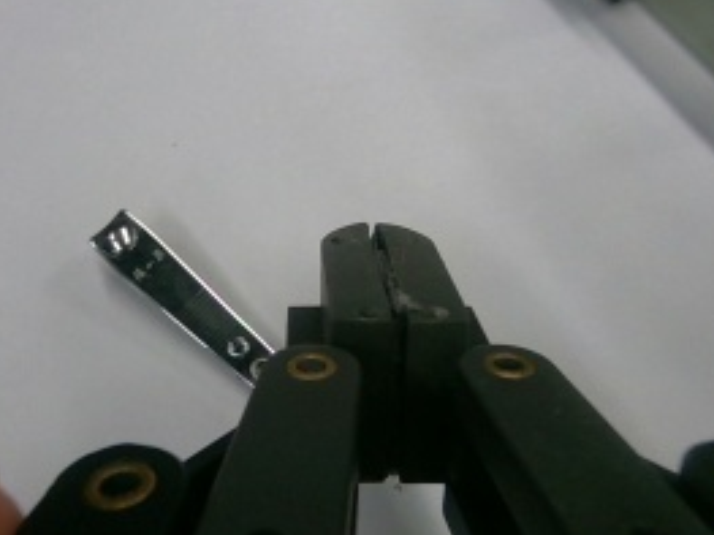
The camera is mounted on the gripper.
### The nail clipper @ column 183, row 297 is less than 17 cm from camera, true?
Yes

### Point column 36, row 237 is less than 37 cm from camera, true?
Yes

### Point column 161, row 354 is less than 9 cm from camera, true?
No

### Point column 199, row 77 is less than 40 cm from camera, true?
Yes

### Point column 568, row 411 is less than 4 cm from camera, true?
No

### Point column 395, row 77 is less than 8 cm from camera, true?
No

